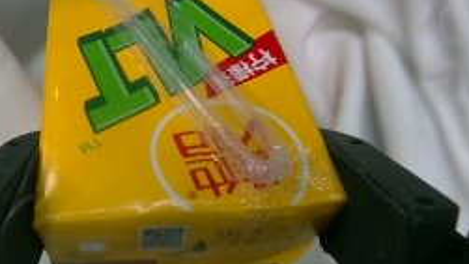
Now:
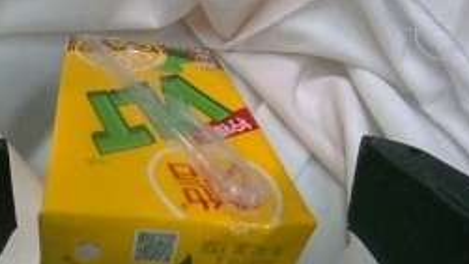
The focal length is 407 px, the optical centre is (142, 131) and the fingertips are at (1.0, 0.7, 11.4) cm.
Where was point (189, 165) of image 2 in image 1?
[199, 132]
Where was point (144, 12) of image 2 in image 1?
out of view
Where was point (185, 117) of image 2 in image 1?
[195, 58]
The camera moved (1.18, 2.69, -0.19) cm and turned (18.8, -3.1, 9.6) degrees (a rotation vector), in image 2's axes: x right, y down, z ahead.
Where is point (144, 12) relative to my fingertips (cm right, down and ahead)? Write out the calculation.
Same point in image 1: out of view, so can't triangulate
Depth by eye ≈ 21.1 cm
Right of the camera = (x − centre x) × depth ÷ focal length = (144 − 142) × 21.1 ÷ 407 = 0.1 cm
Down from the camera = (y − centre y) × depth ÷ focal length = (12 − 131) × 21.1 ÷ 407 = -6.2 cm
From the fingertips = (right, down, depth) − fingertips = (0.1, -6.2, 21.1) − (1.0, 0.7, 11.4) = (-0.9, -6.9, 9.7) cm
Between the fingers? no
